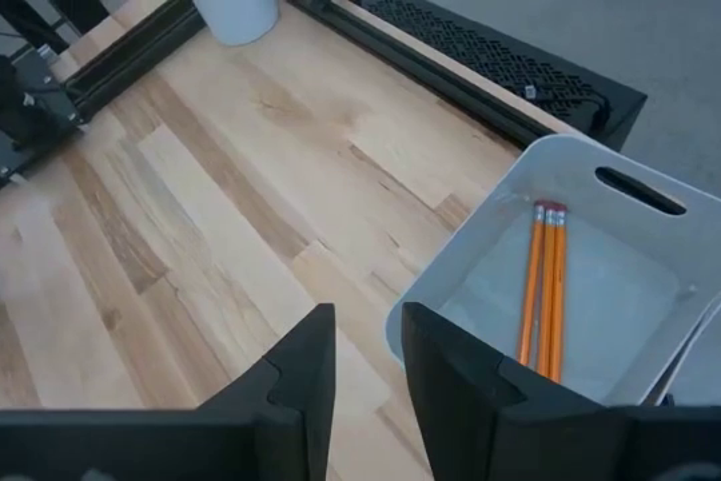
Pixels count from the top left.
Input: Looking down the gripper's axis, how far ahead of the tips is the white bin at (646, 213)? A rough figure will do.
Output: 183 millimeters
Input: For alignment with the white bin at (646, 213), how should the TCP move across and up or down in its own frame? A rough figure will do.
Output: 205 millimeters right and 27 millimeters down
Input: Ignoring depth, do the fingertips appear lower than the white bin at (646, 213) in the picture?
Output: yes
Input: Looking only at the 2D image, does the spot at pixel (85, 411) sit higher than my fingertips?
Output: no
